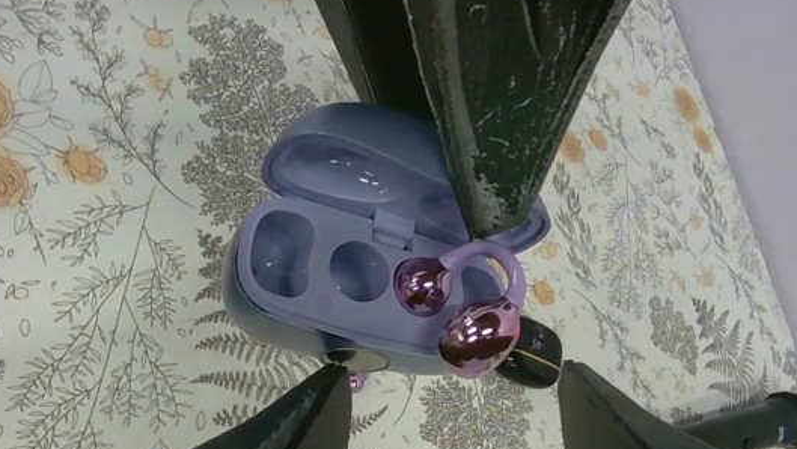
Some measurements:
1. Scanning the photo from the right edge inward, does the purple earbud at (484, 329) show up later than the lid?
no
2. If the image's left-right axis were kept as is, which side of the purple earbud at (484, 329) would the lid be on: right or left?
left
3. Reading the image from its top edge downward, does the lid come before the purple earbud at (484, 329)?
yes
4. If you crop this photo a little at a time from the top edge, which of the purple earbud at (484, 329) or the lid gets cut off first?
the lid
